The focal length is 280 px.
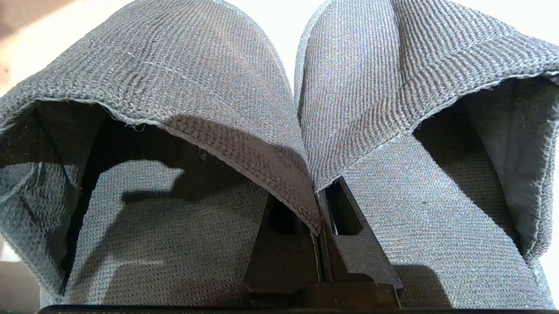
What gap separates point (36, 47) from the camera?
20.12 inches

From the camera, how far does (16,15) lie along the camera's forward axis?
506 millimetres

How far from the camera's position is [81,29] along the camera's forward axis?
0.514 metres
